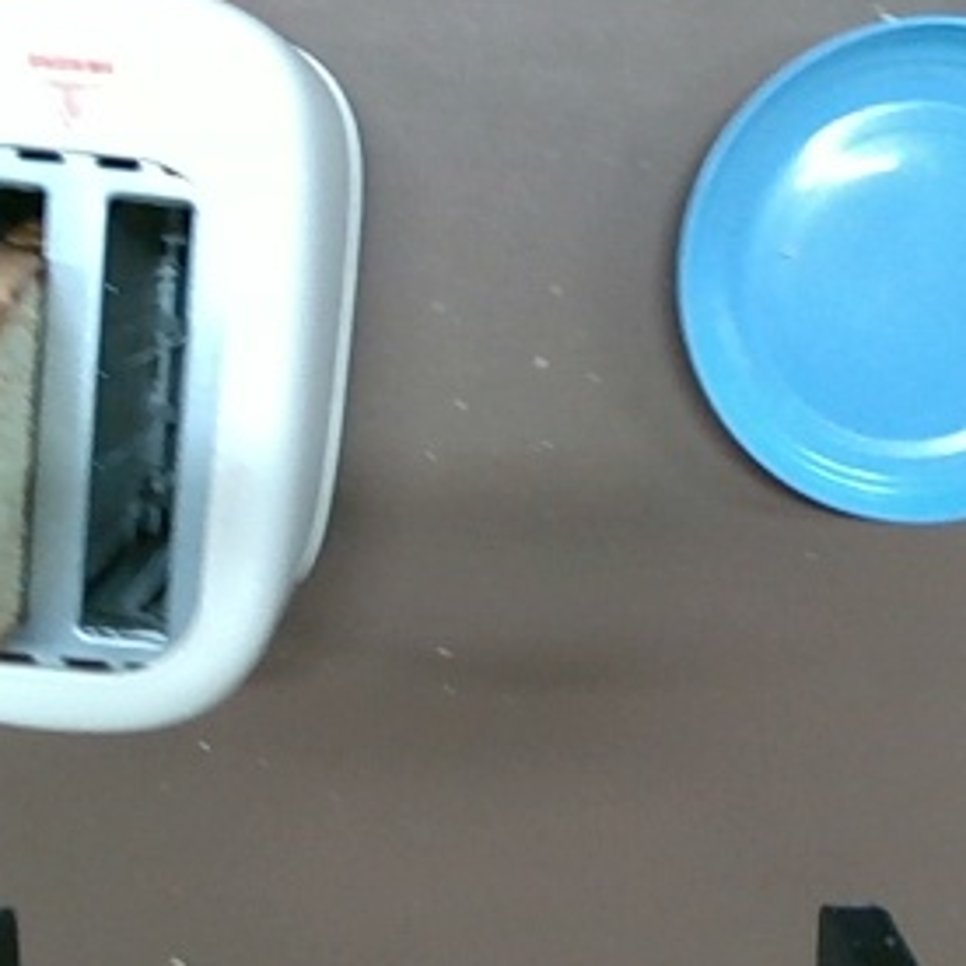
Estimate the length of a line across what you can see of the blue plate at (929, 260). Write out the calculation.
Actual span ≈ 19.8 cm
Opposite edges: (929, 19), (929, 519)
Span in the image = 519 - 19 = 500 px
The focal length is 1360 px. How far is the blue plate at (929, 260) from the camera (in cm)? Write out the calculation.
Depth = focal length · actual span / span in the image = 1360 · 19.8 / 500 = 53.9 cm
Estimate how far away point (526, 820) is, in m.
0.59
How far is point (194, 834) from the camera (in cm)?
58.1
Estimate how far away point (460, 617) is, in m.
0.57
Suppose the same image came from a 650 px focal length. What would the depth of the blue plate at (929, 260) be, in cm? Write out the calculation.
Depth = focal length · actual span / span in the image = 650 · 19.8 / 500 = 25.7 cm
